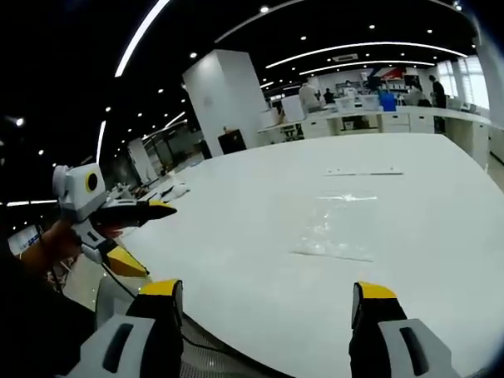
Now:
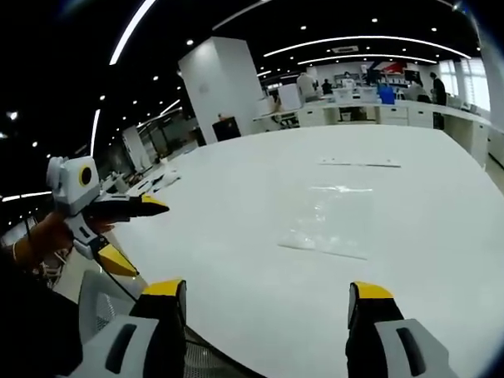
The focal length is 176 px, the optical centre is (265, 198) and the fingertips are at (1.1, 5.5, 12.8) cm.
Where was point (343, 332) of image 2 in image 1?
[347, 332]
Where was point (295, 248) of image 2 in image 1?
[305, 254]
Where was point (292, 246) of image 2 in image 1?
[302, 253]
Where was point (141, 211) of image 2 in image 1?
[149, 216]
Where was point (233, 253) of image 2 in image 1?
[243, 260]
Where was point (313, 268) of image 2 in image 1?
[323, 272]
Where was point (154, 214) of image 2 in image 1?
[162, 217]
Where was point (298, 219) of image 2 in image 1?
[306, 227]
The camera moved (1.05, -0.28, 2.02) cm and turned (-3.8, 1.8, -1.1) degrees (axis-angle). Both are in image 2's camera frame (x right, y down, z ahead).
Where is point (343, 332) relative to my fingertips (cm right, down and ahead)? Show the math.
Match in image 1: (347, 332)
Lens distortion: too large to triangulate
Estimated depth ~ 16.2 cm
Right of the camera ~ 10.2 cm
Down from the camera ~ 17.5 cm
From the fingertips = (right, down, depth) - fingertips = (10.2, 17.5, 16.2) - (1.1, 5.5, 12.8) = (9.1, 12.0, 3.4) cm
Is that point where the fingertips would close? no
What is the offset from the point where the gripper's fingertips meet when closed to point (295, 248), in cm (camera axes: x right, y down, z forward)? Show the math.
Match in image 1: (305, 254)
Lens distortion: small
With the camera's turn undone = (305, 254) rotated by (3.8, -1.8, 1.1) degrees = (298, 242)
Parallax in y = 242 - 248 = -6 px, too small to triangulate
Estimated depth ~ 31.7 cm
Right of the camera ~ 5.6 cm
Down from the camera ~ 9.4 cm
From the fingertips = (right, down, depth) - fingertips = (5.6, 9.4, 31.7) - (1.1, 5.5, 12.8) = (4.5, 3.9, 18.9) cm
Is that point where the fingertips would close? no
